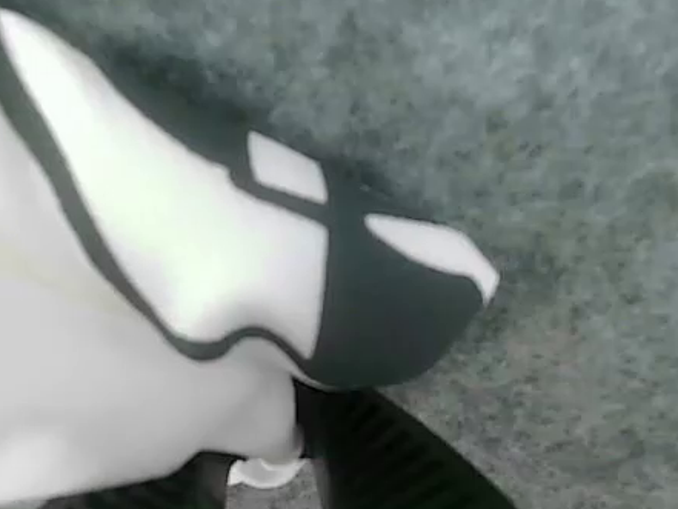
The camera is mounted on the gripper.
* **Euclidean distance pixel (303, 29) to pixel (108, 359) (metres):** 0.042
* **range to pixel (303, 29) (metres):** 0.076
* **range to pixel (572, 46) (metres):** 0.071
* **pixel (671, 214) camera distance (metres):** 0.079
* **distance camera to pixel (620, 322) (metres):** 0.088
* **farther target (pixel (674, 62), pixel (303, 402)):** pixel (303, 402)
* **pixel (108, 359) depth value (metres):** 0.078
